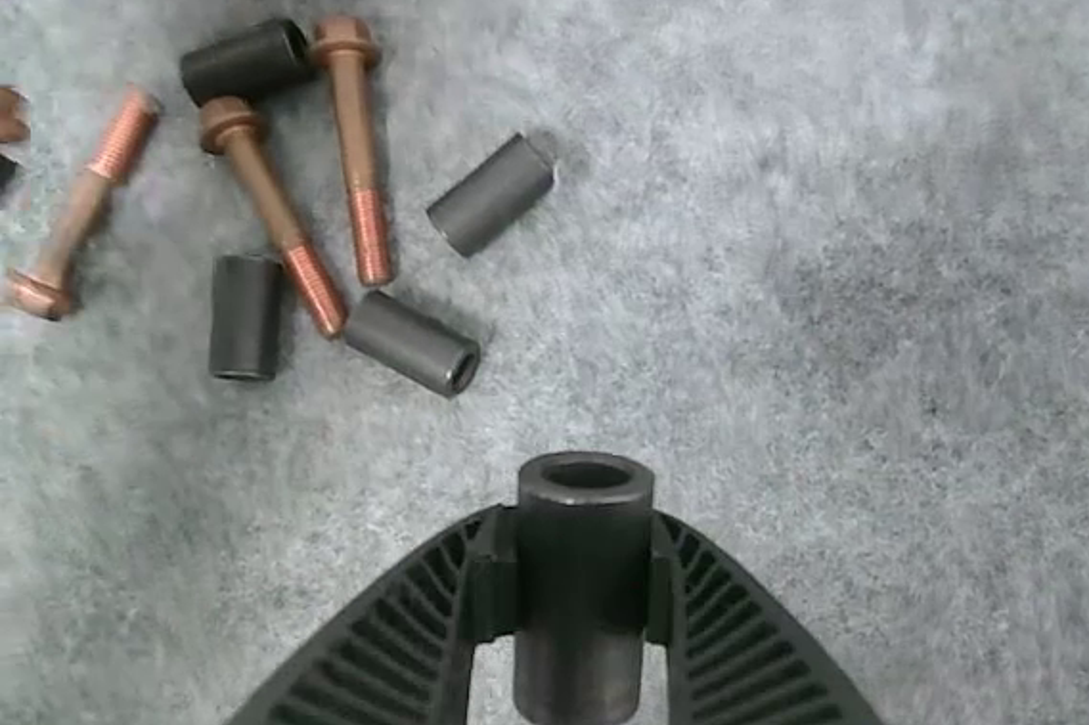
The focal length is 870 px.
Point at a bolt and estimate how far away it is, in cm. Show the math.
Position in the image: (347, 50)
Endpoints: (337, 15), (391, 271)
Span in pixels = √((391 - 337)² + (271 - 15)²) = 262 px
True span ≈ 7.2 cm
Depth = focal length × true span / span in pixels = 870 × 7.2 / 262 = 23.9 cm
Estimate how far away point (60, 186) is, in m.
0.265
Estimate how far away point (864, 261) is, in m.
0.235
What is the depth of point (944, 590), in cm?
22.6
